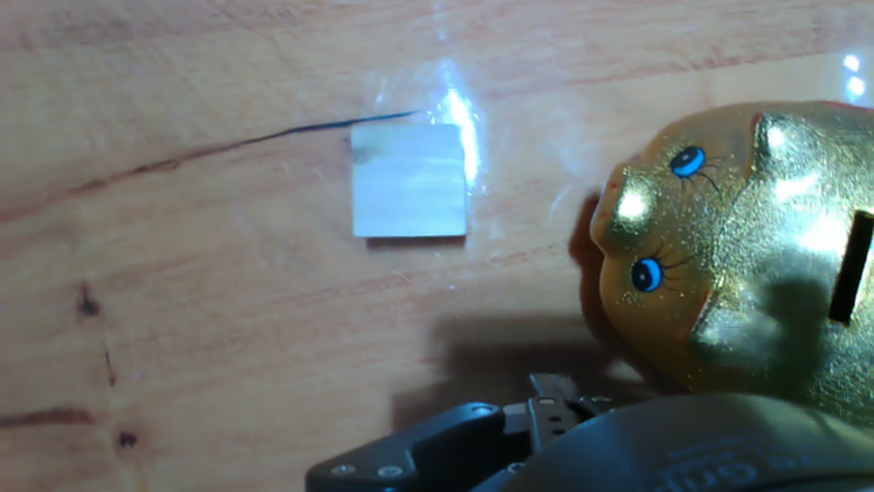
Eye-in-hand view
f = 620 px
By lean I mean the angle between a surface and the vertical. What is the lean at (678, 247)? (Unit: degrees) 32
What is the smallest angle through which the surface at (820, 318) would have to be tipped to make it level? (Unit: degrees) 16
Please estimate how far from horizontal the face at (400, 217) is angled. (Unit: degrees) 1
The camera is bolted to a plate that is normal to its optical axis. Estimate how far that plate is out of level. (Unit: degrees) 2
